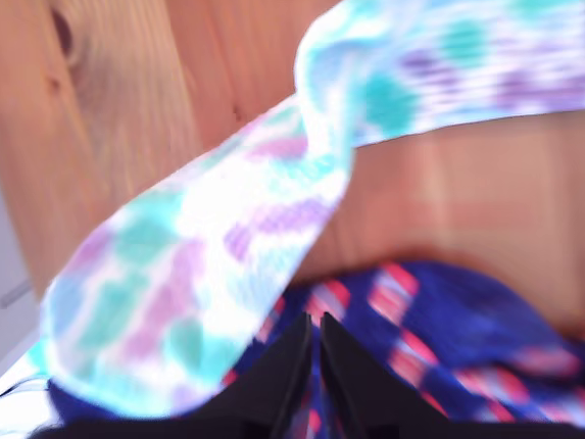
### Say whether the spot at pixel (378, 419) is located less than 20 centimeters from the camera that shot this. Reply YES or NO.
YES

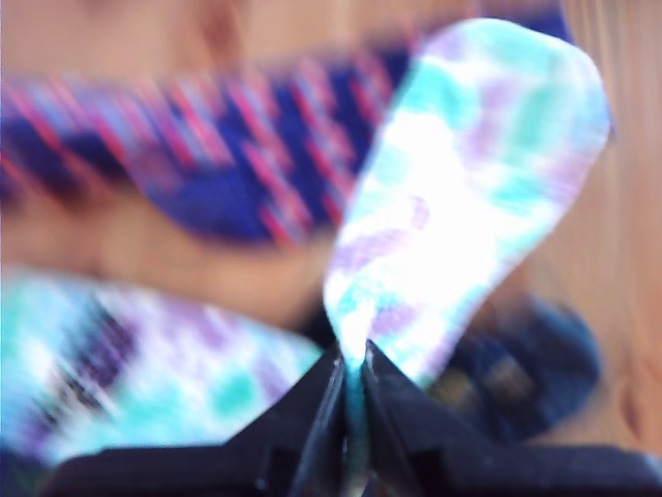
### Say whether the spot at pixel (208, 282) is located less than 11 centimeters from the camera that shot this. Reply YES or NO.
NO

